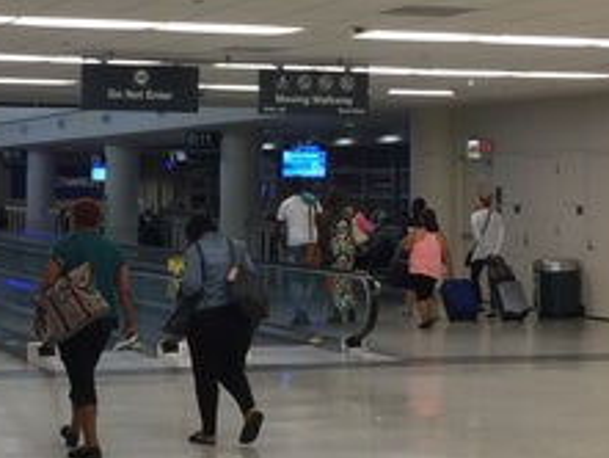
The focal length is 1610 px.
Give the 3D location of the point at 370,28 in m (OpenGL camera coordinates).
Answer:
(0.57, 1.75, -14.15)

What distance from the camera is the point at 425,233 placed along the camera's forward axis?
63.2 ft

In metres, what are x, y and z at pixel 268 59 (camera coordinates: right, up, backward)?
(-0.39, 1.82, -17.28)

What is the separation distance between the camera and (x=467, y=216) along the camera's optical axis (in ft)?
80.7

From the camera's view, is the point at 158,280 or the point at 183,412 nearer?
the point at 183,412

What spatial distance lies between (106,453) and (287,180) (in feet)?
101

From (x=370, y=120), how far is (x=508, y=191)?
23.7 ft

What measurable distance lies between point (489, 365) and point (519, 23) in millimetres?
3210

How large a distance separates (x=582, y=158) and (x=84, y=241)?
13.8 metres

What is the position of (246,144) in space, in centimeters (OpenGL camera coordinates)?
(-123, 178, -3399)

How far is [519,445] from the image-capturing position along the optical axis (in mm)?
9986

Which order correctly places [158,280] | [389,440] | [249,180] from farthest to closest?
[249,180], [158,280], [389,440]

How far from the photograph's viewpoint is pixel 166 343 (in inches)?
548

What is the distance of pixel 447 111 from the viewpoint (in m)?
25.0

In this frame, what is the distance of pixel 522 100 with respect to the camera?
23127 mm

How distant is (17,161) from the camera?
2221 inches

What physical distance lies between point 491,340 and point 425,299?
1.60 m

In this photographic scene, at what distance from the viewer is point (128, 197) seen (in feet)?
132

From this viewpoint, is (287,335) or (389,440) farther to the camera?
(287,335)

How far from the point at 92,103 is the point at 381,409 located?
6.75m

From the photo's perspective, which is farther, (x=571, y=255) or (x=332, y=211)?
(x=571, y=255)

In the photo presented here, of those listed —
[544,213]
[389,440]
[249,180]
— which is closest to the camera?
[389,440]

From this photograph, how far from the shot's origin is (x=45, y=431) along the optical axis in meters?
10.1
